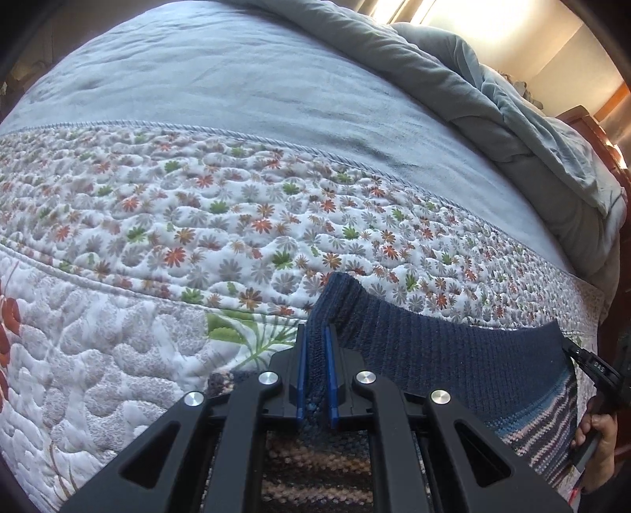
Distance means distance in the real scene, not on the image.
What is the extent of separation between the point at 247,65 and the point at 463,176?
365 mm

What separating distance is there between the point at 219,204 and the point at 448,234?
0.694 ft

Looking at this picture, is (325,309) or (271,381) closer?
(271,381)

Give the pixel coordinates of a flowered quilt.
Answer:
(197, 221)

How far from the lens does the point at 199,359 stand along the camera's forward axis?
0.349 feet

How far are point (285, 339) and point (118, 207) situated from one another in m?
0.141

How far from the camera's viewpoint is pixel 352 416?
6.2 cm

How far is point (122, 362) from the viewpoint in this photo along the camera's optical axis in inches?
3.47

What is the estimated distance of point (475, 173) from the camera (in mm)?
325

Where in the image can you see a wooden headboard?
(592, 122)

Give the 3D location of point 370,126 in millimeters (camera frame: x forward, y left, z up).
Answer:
(267, -71, 184)

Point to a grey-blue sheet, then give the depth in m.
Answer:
(221,79), 0.218 m

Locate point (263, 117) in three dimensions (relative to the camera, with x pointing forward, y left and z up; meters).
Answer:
(0.208, 0.053, 0.155)

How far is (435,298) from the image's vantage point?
6.94 inches

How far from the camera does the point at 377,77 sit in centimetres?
37.5

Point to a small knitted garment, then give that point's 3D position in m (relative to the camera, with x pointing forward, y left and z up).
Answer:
(454, 355), at (0.144, -0.099, -0.062)

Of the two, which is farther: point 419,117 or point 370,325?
point 419,117

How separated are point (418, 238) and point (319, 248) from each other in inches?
3.87

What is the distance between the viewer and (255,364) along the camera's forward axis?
116 mm

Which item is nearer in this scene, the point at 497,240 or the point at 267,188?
the point at 267,188

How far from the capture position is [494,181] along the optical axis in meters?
0.348
